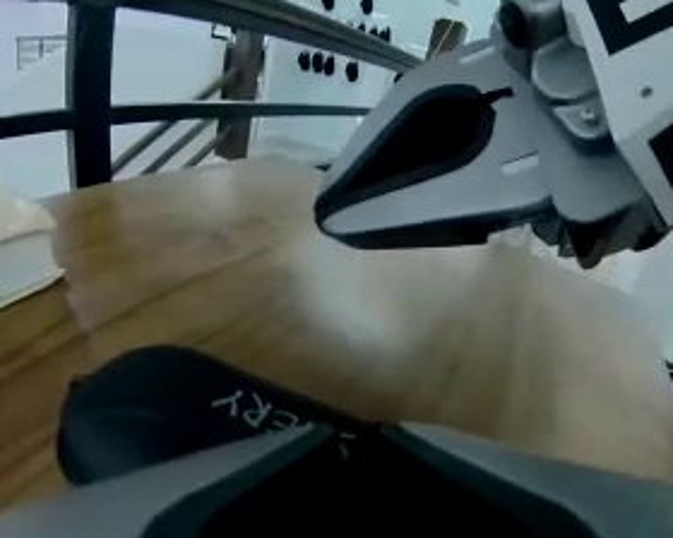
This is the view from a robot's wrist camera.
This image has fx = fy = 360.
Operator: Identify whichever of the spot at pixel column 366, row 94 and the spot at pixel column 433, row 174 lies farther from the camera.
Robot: spot at pixel column 366, row 94
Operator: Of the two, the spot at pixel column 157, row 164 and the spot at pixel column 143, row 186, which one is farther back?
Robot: spot at pixel column 157, row 164
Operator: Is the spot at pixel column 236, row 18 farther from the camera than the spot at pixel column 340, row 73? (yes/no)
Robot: No
